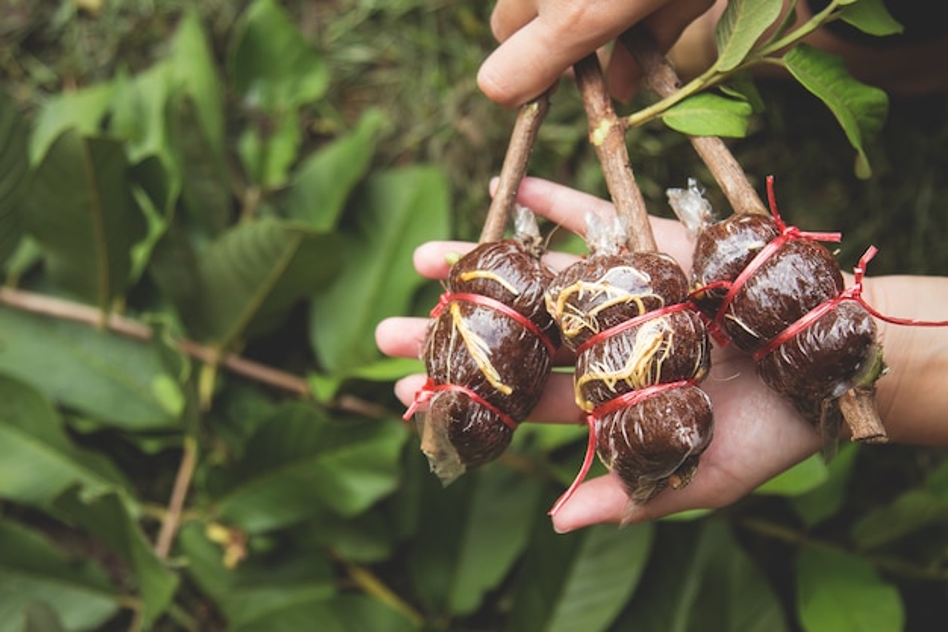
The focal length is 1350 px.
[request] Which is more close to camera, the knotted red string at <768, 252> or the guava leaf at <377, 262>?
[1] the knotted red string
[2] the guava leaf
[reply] 1
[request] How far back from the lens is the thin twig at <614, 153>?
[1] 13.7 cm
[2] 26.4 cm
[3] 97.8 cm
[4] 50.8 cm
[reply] 4
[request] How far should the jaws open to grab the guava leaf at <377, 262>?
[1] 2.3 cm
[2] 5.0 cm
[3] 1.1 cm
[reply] 2
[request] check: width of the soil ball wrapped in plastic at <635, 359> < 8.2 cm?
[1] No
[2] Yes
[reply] 2
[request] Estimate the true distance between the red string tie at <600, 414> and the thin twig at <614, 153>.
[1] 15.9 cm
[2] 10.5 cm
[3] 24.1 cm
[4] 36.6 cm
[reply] 2
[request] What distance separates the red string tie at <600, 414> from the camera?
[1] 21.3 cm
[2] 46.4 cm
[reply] 2
